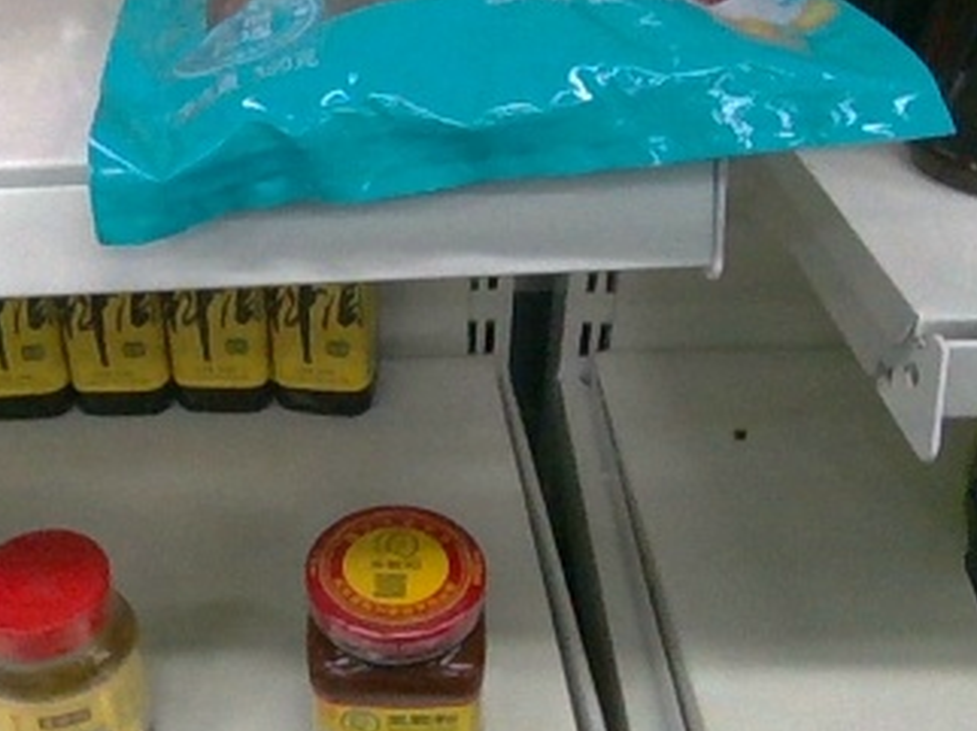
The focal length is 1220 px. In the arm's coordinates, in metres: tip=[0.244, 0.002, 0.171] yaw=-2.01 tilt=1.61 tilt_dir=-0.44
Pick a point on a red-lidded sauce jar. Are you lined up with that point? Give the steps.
Red-lidded sauce jar: pixel (389, 653)
Where the gripper would land if lowered vertically: below the image
Gap right in the image ≈ 0.003 m
Gap up in the image ≈ 0.246 m
Image right, in the arm's axes = (cos(yaw), sin(yaw)) = (cos(-2.01), sin(-2.01)) = (-0.425, -0.905)
Image up, in the arm's axes = (-sin(yaw), cos(yaw)) = (0.905, -0.425)
Move = gap right · image right + gap up · image up = 0.003 · (-0.425, -0.905) + 0.246 · (0.905, -0.425) = (0.221, -0.107) m
Target = tip + move = (0.244, 0.002) + (0.221, -0.107) = (0.465, -0.105) m
Length of the move = √(0.221² + (-0.107)²) = 0.246 m
Lined up (within 0.02 m)? 0.246 ≥ 0.02, so no
